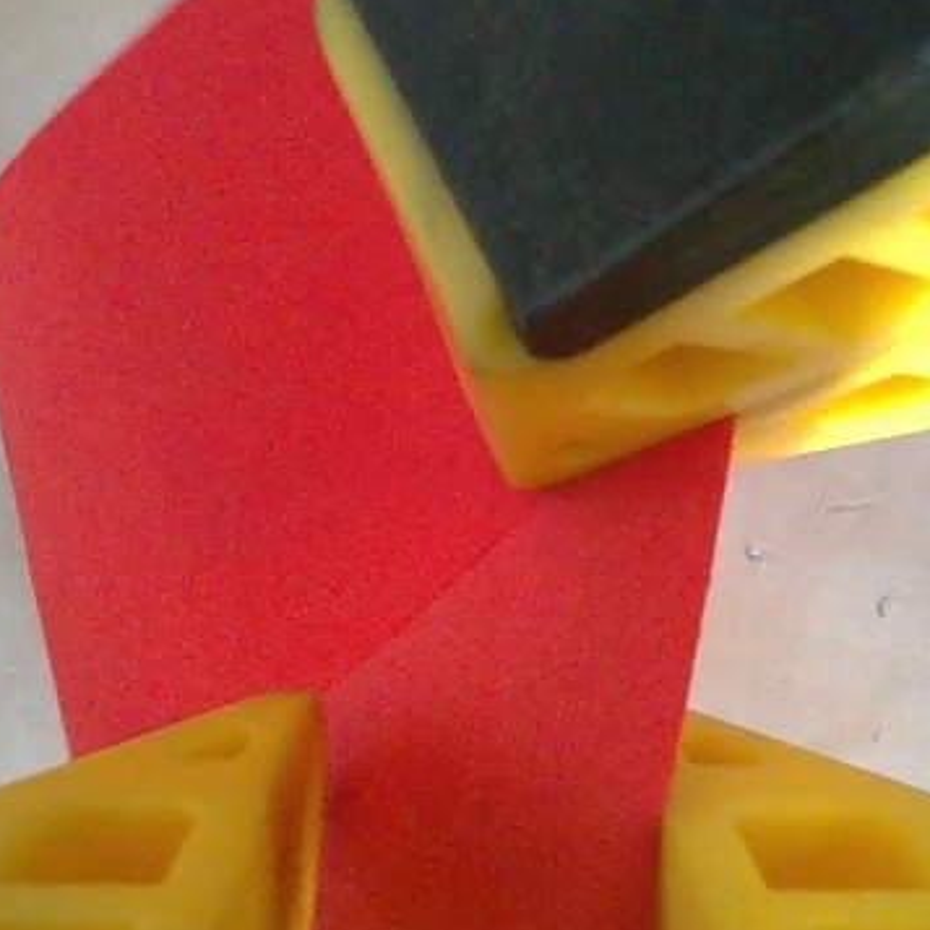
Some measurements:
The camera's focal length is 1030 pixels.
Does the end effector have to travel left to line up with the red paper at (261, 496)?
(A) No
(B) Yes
(B)

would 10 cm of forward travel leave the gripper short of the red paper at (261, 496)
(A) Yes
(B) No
(B)

